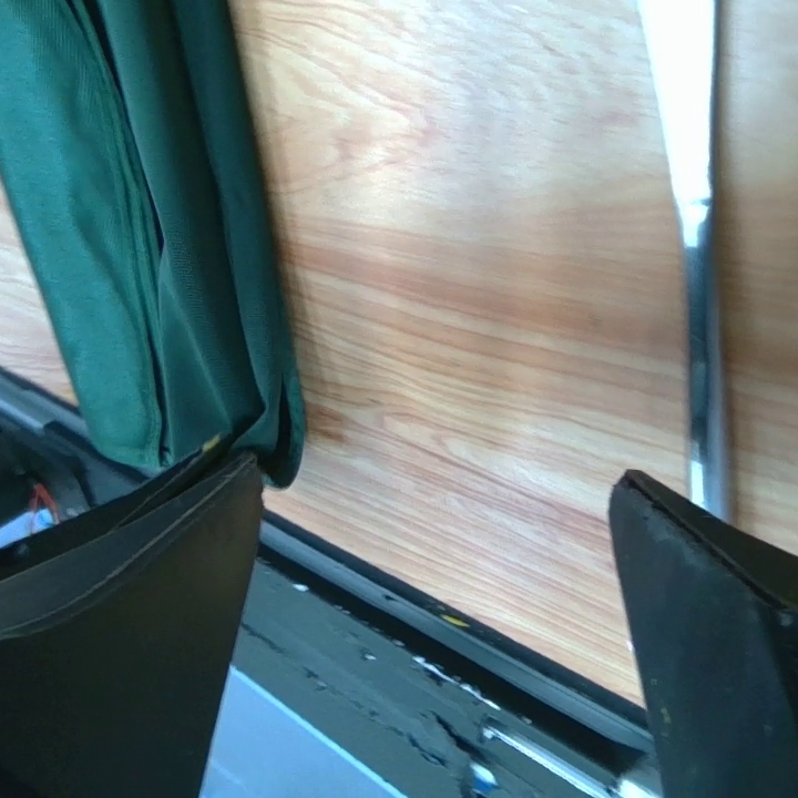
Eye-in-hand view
What lateral offset separates the slim silver utensil handle at (701,349) from the gripper's fingertips in centimeters? A rough figure will do. Answer: Close to 5 centimetres right.
